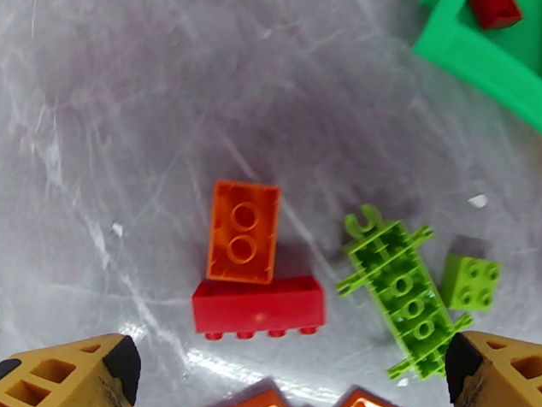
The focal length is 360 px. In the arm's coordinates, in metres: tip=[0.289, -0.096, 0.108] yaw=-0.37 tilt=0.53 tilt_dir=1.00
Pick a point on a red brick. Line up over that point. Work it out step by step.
Red brick: at (258, 306)
Spot straight below the gripper: (281, 291)
Gap right in the picture ~ -0.010 m
Gap up in the picture ~ -0.007 m
Picture right, in the arm's axes = (cos(yaw), sin(yaw)) = (cos(-0.37), sin(-0.37)) = (0.932, -0.362)
Picture up, in the arm's axes = (-sin(yaw), cos(yaw)) = (0.362, 0.932)
Move = gap right * picture right + gap up * picture up = -0.010 * (0.932, -0.362) + (-0.007) * (0.362, 0.932) = (-0.012, -0.003) m
New position = tip + move = (0.289, -0.096) + (-0.012, -0.003) = (0.277, -0.099) m
Distance to move = sqrt((-0.012)**2 + (-0.003)**2) = 0.012 m
Lined up before moving (within 0.02 m)? 0.012 < 0.02, so yes
